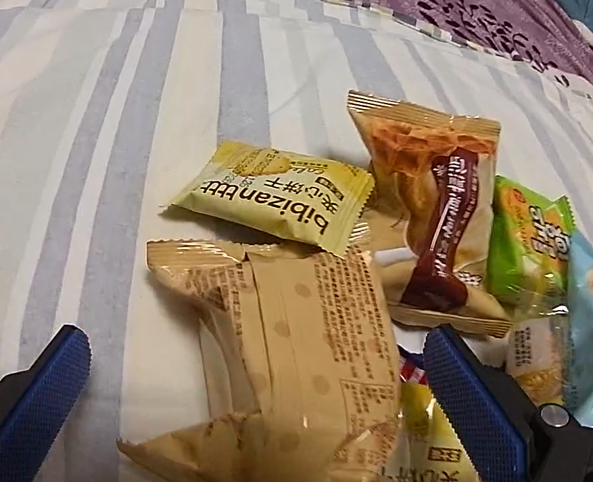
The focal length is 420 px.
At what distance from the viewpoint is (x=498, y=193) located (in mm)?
180

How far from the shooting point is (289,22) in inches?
11.15

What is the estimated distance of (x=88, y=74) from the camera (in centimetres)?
20.0

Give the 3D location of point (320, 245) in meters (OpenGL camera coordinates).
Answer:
(0.008, -0.001, -0.139)

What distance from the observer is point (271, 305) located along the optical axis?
0.11 meters

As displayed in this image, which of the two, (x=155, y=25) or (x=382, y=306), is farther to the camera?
(x=155, y=25)

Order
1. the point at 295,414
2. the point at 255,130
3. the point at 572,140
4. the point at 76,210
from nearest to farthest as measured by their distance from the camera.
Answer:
the point at 295,414 → the point at 76,210 → the point at 255,130 → the point at 572,140

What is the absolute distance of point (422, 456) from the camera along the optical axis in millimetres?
112

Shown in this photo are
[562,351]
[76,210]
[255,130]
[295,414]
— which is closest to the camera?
[295,414]

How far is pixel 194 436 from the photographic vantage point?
9.3cm

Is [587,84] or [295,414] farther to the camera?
[587,84]

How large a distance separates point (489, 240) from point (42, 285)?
18.4cm

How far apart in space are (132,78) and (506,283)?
215mm

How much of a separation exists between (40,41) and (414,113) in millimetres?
231

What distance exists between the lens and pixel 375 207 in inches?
6.56

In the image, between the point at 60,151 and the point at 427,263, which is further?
the point at 60,151

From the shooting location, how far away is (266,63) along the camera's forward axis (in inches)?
9.55

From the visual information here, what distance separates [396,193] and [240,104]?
100 millimetres

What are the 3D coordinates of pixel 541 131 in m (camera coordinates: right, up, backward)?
(0.208, 0.086, -0.297)

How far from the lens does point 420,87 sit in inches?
10.59

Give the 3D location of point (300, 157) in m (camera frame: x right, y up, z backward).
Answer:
(0.002, 0.035, -0.171)

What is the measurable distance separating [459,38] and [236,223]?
1.558 ft

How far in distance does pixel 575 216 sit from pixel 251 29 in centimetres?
26.5
